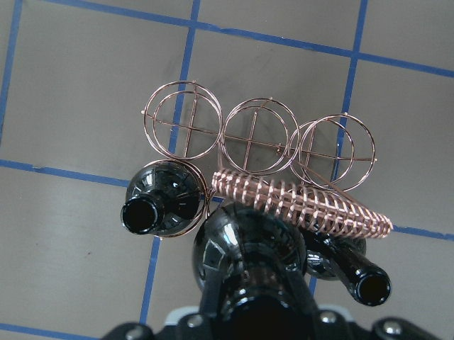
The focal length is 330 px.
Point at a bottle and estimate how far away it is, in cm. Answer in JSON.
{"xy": [161, 207], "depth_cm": 22.3}
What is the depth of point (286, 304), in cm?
11.8
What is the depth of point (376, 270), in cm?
22.7
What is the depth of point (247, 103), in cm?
46.7
